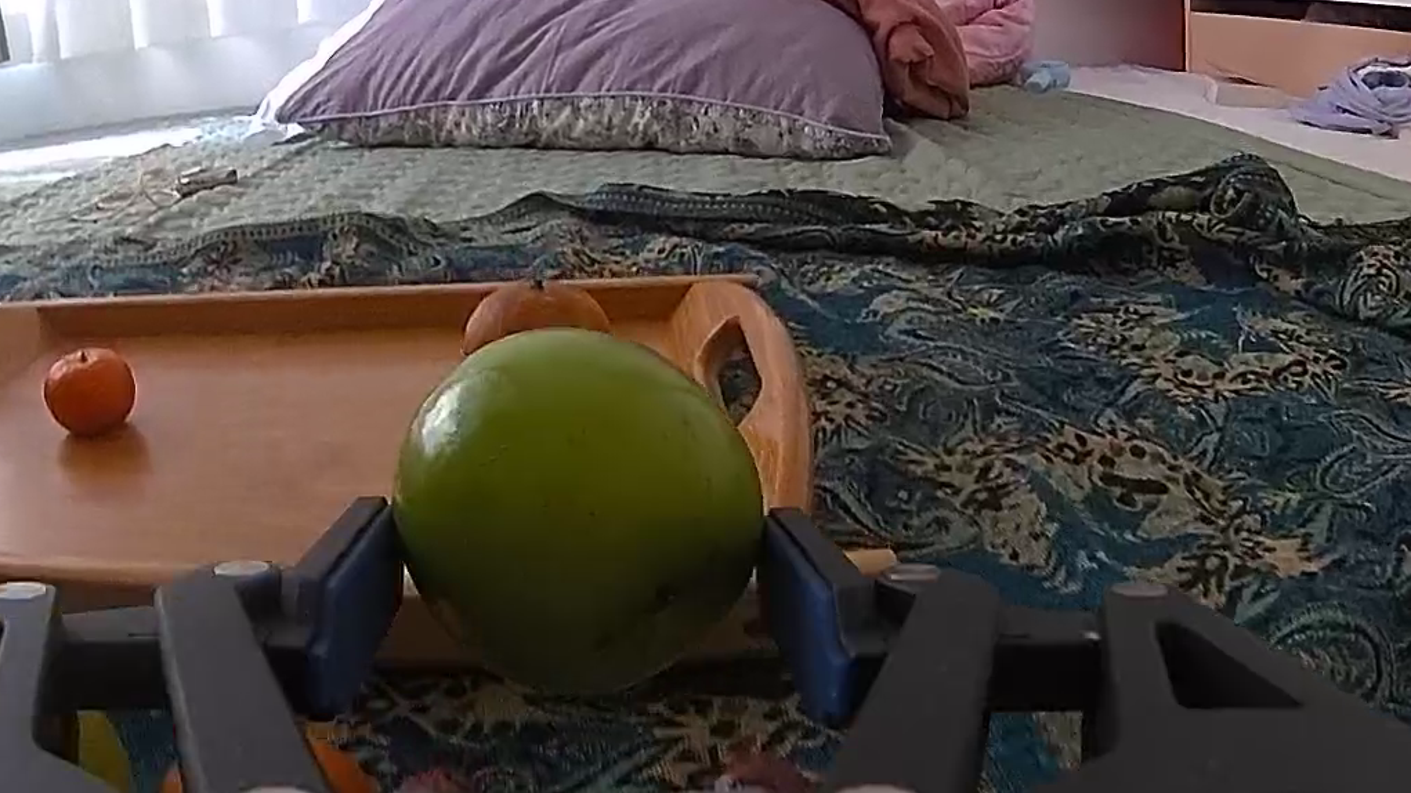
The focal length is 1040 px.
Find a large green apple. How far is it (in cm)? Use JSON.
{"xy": [574, 496], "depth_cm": 11.6}
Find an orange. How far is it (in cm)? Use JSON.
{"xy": [90, 383], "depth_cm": 34.6}
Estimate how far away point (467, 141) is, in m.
1.085
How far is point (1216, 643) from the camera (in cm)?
7.3
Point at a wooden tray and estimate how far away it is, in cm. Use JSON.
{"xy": [274, 409], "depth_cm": 37.2}
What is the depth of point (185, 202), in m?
0.870
